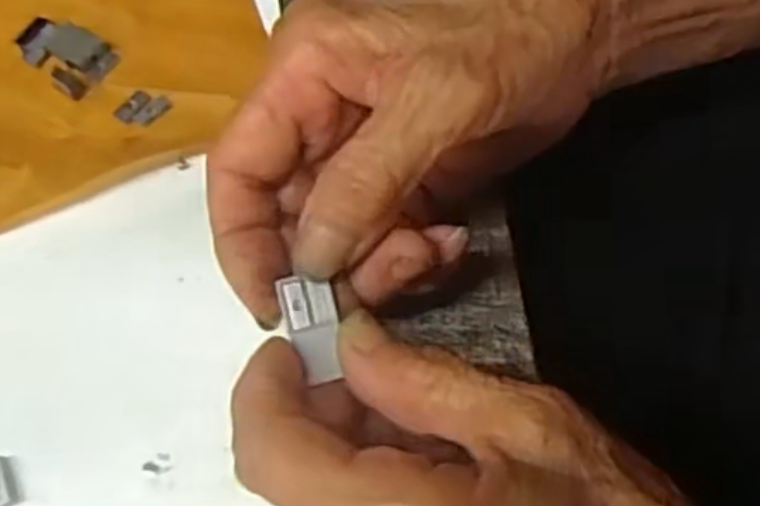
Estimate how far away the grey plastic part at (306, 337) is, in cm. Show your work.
Edges: (302, 277), (322, 385)
Physical size ≈ 2.7 cm
Size in pixels = √((322 − 302)² + (385 − 277)²) = 110 px
Focal length ≈ 910 px
Distance from the camera = focal length × physical size ÷ size in pixels = 910 × 2.7 ÷ 110 = 22.3 cm
